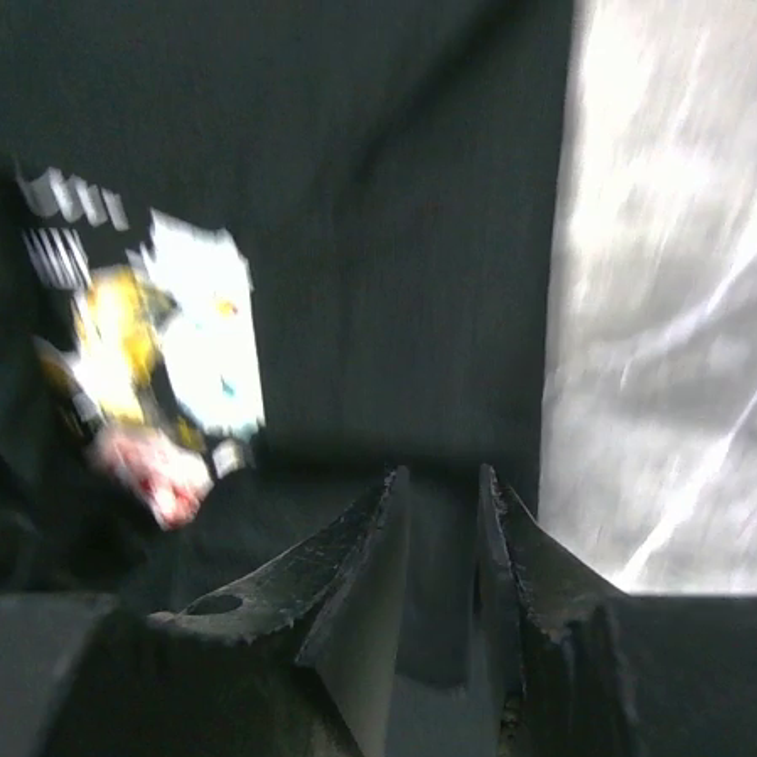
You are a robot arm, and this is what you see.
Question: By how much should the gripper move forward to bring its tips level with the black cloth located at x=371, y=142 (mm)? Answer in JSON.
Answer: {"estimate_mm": 64}

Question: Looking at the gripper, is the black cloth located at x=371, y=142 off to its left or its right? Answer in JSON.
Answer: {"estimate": "left"}

